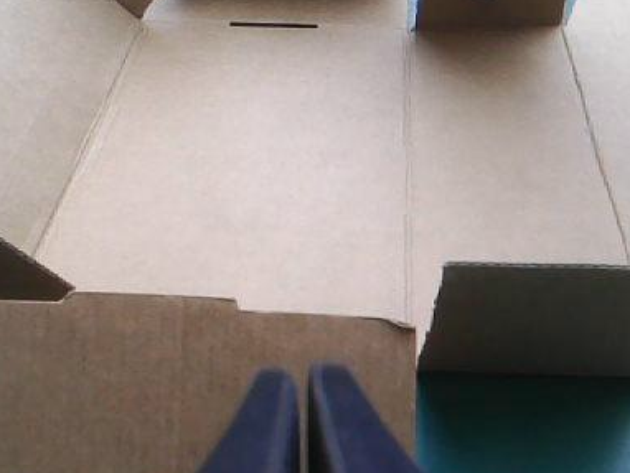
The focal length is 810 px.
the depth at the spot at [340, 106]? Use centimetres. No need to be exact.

46 cm.

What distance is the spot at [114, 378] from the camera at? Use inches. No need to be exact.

10 in.

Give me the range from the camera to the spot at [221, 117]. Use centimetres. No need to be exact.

45 cm.

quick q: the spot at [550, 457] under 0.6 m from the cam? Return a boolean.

True

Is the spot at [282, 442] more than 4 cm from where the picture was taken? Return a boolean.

True

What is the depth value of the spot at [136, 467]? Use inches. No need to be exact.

10 in.

